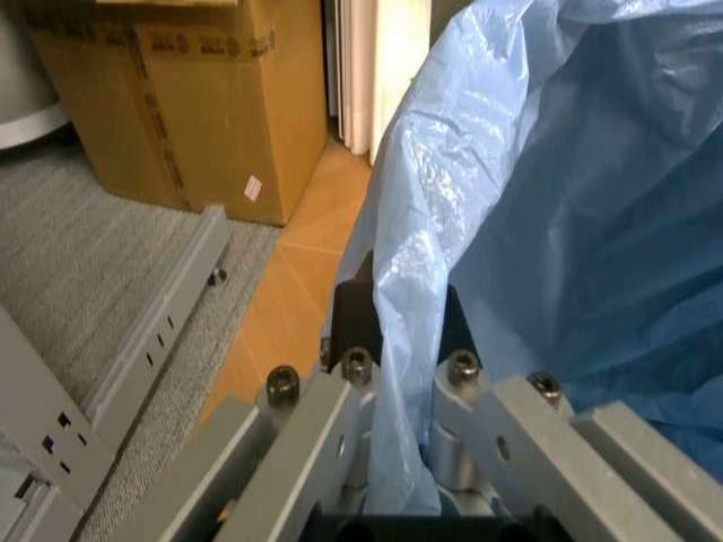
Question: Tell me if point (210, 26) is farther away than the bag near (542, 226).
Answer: Yes.

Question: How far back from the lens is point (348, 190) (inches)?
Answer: 37 in.

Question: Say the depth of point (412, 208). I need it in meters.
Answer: 0.10 m.

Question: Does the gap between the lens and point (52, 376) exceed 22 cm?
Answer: Yes.

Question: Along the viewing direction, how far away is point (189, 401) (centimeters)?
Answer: 60 cm.

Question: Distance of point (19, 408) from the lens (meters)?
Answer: 0.38 m.

